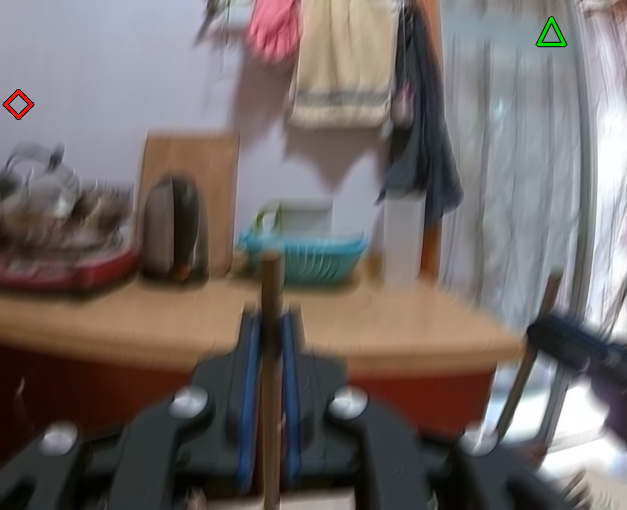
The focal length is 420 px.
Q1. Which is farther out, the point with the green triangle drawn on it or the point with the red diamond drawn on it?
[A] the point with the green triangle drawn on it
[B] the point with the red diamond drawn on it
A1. A

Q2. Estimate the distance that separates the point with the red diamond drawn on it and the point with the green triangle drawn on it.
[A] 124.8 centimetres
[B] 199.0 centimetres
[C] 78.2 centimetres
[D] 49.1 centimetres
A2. B

